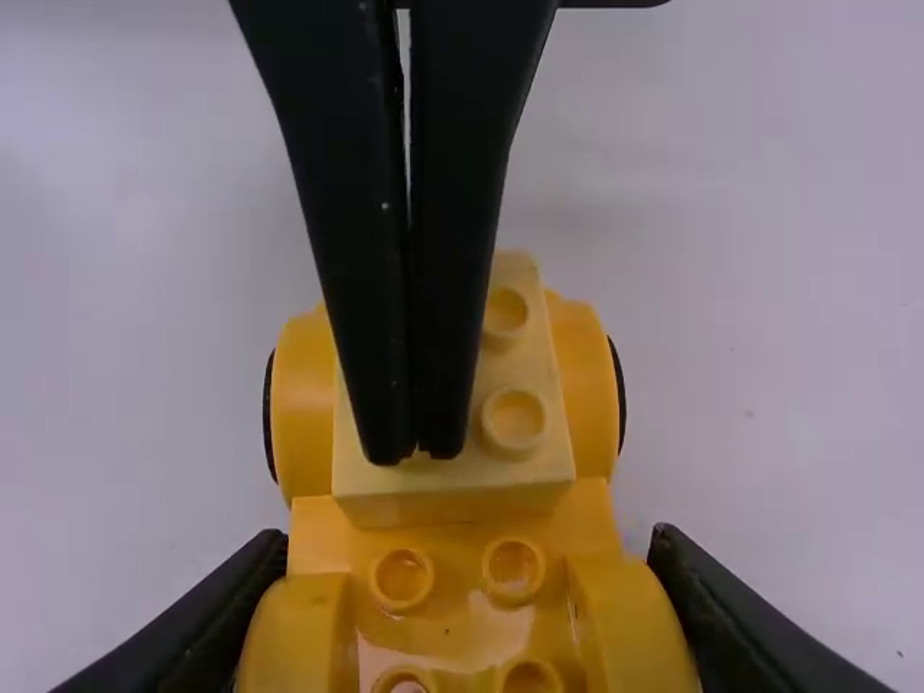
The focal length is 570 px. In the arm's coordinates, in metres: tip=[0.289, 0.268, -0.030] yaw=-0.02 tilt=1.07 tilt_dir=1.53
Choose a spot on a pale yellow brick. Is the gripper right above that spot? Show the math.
Pale yellow brick: at (491, 469)
Spot straight below the gripper: (467, 560)
Gap right in the picture: about 0.003 m
Gap up in the picture: about 0.005 m
Picture right, in the arm's axes = (cos(yaw), sin(yaw)) = (cos(-0.02), sin(-0.02)) = (1.000, -0.020)
Picture up, in the arm's axes = (-sin(yaw), cos(yaw)) = (0.020, 1.000)
Move = gap right * picture right + gap up * picture up = 0.003 * (1.000, -0.020) + 0.005 * (0.020, 1.000) = (0.003, 0.005) m
Goal = tip + move = (0.289, 0.268) + (0.003, 0.005) = (0.292, 0.273) m
Distance to move = sqrt(0.003^2 + 0.005^2) = 0.006 m
Lined up (within 0.02 m)? 0.006 < 0.02, so yes
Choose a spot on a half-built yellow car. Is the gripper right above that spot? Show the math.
Half-built yellow car: at (451, 635)
Spot straight below the gripper: (467, 560)
Gap right in the picture: about -0.003 m
Gap up in the picture: about -0.013 m
Picture right, in the arm's axes = (cos(yaw), sin(yaw)) = (cos(-0.02), sin(-0.02)) = (1.000, -0.020)
Picture up, in the arm's axes = (-sin(yaw), cos(yaw)) = (0.020, 1.000)
Move = gap right * picture right + gap up * picture up = -0.003 * (1.000, -0.020) + (-0.013) * (0.020, 1.000) = (-0.003, -0.013) m
Goal = tip + move = (0.289, 0.268) + (-0.003, -0.013) = (0.286, 0.255) m
Distance to move = sqrt((-0.003)^2 + (-0.013)^2) = 0.013 m
Lined up (within 0.02 m)? 0.013 < 0.02, so yes
